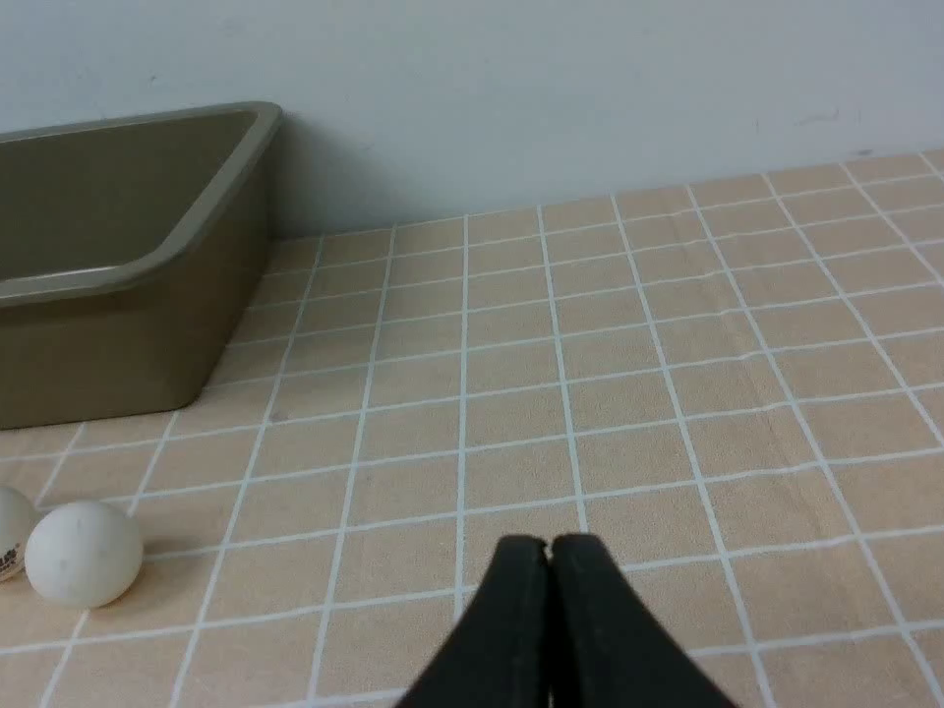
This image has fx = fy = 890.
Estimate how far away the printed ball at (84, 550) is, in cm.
31.9
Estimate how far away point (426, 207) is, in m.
0.59
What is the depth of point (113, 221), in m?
0.57
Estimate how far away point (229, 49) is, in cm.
53.1
